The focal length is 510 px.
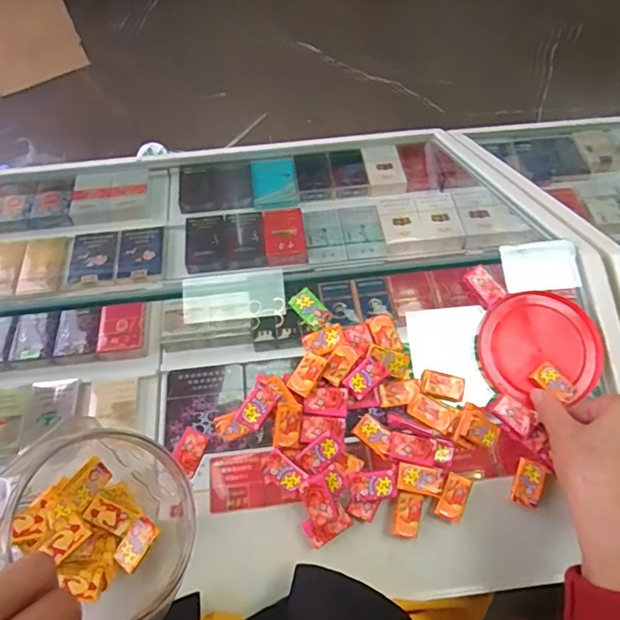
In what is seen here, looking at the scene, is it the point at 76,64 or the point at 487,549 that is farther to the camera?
the point at 76,64

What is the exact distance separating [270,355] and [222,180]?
303mm

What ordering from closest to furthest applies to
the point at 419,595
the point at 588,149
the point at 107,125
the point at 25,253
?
1. the point at 419,595
2. the point at 25,253
3. the point at 588,149
4. the point at 107,125

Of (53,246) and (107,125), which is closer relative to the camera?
(53,246)

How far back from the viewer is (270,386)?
409 mm

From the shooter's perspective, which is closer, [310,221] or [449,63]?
[310,221]

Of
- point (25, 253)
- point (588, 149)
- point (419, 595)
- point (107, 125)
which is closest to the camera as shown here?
point (419, 595)

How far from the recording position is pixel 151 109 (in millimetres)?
1439

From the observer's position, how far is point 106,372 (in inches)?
23.88

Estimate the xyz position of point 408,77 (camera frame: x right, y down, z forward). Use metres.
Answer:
(0.294, -0.690, 1.512)

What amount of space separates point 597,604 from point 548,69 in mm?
1556

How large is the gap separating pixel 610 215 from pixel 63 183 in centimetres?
79.9

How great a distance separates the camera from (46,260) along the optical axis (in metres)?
0.706

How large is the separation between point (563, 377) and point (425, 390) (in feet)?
0.385

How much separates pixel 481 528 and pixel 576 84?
1.496 metres

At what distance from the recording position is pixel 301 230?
0.717 metres

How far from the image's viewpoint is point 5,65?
4.564ft

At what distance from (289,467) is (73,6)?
1.570 meters

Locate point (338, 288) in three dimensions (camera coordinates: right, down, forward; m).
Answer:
(0.037, -0.028, 0.663)

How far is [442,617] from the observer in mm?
430

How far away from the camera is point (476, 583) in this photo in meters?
0.396

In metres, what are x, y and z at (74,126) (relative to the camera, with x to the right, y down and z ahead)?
(-0.648, -0.505, 1.402)

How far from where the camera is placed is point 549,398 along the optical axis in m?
0.408
